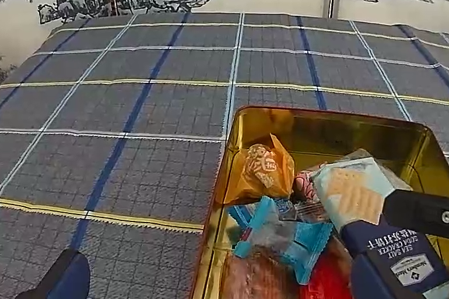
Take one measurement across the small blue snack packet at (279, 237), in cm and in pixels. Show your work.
Real size ≈ 4.8 cm
Endpoints: (249, 224), (319, 255)
Apparent size = √((319 - 249)² + (255 - 224)²) = 77 px
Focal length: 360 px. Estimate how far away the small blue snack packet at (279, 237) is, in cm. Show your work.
Depth = focal length × real size / apparent size = 360 × 4.8 / 77 = 22.4 cm
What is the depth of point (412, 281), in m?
0.172
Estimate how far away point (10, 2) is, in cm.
72.7
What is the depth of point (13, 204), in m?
0.290
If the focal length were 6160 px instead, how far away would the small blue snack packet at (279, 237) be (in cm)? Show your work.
Depth = focal length × real size / apparent size = 6160 × 4.8 / 77 = 384.0 cm
